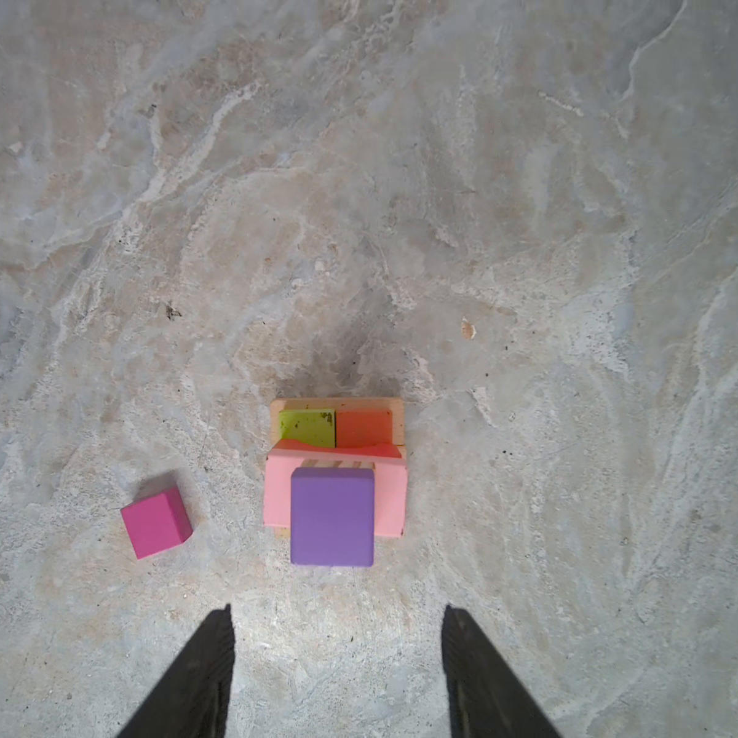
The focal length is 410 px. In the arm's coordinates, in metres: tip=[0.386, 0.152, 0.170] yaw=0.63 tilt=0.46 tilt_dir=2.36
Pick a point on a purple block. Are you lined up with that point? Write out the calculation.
Purple block: pixel (330, 493)
Where the gripper would land: (343, 550)
Offset right in the image ≈ -0.004 m
Offset up in the image ≈ 0.019 m
Image right, in the arm's axes = (cos(yaw), sin(yaw)) = (cos(0.63), sin(0.63)) = (0.808, 0.589)
Image up, in the arm's axes = (-sin(yaw), cos(yaw)) = (-0.589, 0.808)
Move = offset right * image right + offset up * image up = -0.004 * (0.808, 0.589) + 0.019 * (-0.589, 0.808) = (-0.014, 0.013) m
Goal = tip + move = (0.386, 0.152) + (-0.014, 0.013) = (0.372, 0.165) m
Distance to move = sqrt((-0.014)^2 + 0.013^2) = 0.019 m
Lined up (within 0.02 m)? 0.019 < 0.02, so yes
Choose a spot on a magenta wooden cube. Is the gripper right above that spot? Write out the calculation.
Magenta wooden cube: pixel (158, 526)
Where the gripper would land: (343, 550)
Offset right in the image ≈ -0.111 m
Offset up in the image ≈ -0.022 m (measured in the arm's xy plane; from this camera angle, the point appears above the landing spot)
Image right, in the arm's axes = (cos(yaw), sin(yaw)) = (cos(0.63), sin(0.63)) = (0.808, 0.589)
Image up, in the arm's axes = (-sin(yaw), cos(yaw)) = (-0.589, 0.808)
Move = offset right * image right + offset up * image up = -0.111 * (0.808, 0.589) + (-0.022) * (-0.589, 0.808) = (-0.077, -0.083) m
Goal = tip + move = (0.386, 0.152) + (-0.077, -0.083) = (0.309, 0.069) m
Distance to move = sqrt((-0.077)^2 + (-0.083)^2) = 0.113 m
Lined up (within 0.02 m)? 0.113 >= 0.02, so no
